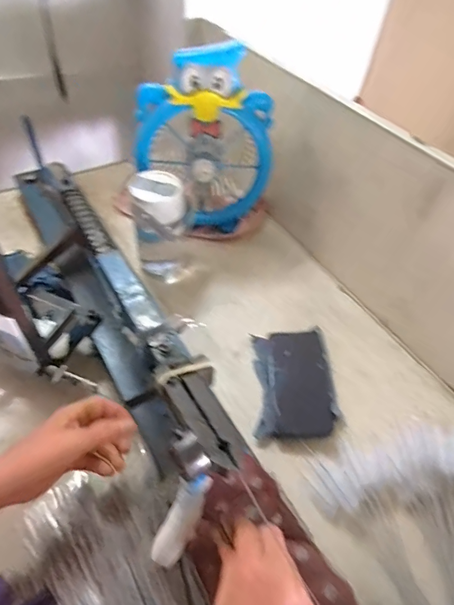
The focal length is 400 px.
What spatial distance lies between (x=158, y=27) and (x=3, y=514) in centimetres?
114.6

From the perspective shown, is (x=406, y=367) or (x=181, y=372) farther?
(x=406, y=367)

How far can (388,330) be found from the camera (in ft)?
2.102

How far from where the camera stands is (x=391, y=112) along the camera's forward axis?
1.562 meters

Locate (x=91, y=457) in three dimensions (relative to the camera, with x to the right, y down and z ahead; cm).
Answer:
(-14.5, 16.6, 42.8)

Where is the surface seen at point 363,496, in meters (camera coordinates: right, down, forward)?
(0.159, 0.227, 0.467)

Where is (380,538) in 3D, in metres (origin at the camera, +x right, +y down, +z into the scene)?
(0.168, 0.258, 0.438)

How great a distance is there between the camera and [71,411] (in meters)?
0.403

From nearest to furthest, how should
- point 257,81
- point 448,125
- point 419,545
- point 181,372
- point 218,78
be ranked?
point 181,372, point 419,545, point 218,78, point 257,81, point 448,125

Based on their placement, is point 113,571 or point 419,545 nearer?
point 113,571

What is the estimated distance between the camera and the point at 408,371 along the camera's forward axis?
2.007 ft

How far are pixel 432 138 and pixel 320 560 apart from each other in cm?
219.4

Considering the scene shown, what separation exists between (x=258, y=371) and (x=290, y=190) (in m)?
0.360

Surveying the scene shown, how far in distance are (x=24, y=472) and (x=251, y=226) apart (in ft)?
1.843

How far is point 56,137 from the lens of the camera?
116.2 cm

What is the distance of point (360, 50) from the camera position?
136.5 centimetres

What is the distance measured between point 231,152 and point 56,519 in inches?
23.75

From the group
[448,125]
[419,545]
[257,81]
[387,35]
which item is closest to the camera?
[419,545]

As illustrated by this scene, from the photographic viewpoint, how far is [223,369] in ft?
1.888

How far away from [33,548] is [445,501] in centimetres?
44.8

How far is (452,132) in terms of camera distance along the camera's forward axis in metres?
2.037

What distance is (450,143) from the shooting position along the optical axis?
2110mm
